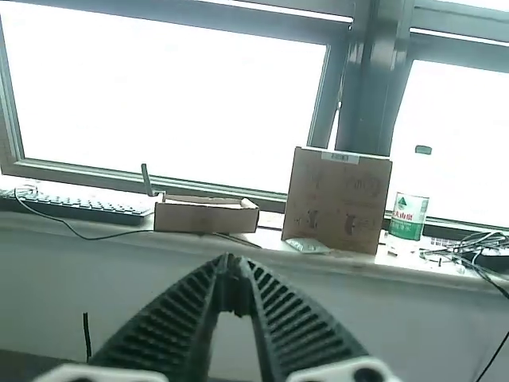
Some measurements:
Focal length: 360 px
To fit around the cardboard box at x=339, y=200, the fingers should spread 0.173 meters.
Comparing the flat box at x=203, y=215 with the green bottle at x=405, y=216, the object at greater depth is the green bottle.
